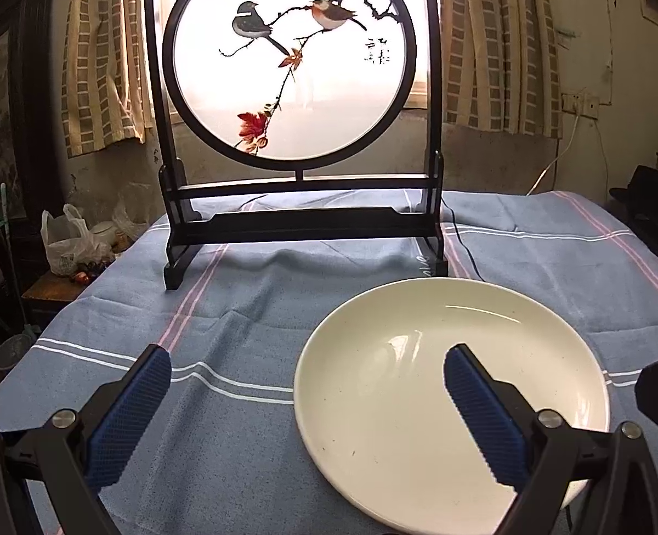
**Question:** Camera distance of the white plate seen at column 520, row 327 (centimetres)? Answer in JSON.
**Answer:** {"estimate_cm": 29.4}

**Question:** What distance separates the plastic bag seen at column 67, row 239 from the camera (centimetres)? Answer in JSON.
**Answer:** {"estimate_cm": 89.5}

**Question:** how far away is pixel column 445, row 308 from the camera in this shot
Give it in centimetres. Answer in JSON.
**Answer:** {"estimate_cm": 32.5}

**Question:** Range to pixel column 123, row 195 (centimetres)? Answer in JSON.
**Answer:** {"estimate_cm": 112.4}

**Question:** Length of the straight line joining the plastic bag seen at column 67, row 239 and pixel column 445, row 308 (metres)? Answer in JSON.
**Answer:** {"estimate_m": 1.163}

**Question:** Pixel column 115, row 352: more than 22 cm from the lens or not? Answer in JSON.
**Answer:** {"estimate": true}

